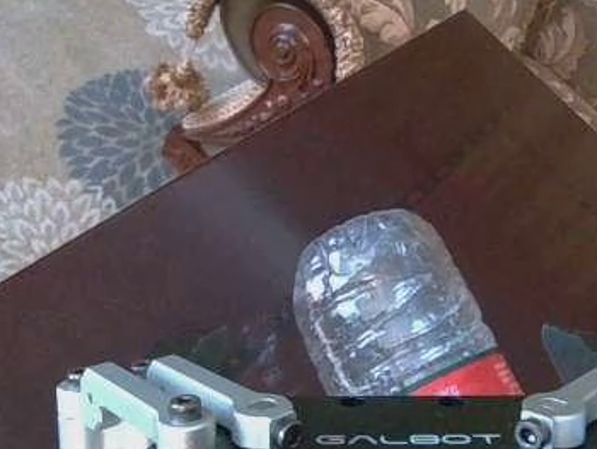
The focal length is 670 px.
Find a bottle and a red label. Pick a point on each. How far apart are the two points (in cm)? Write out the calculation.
Bottle: at (389, 318), depth ≈ 23.0 cm
Red label: at (483, 378), depth ≈ 22.1 cm
Gap across the image ≈ 3.5 cm
Depth gap = 23.0 - 22.1 = 0.9 cm
Total distance = √(gap across the image² + depth gap²) = √(3.5² + 0.9²) = 3.6 cm
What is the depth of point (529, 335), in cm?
33.0
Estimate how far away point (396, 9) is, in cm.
86.9
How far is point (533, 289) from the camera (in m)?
0.35
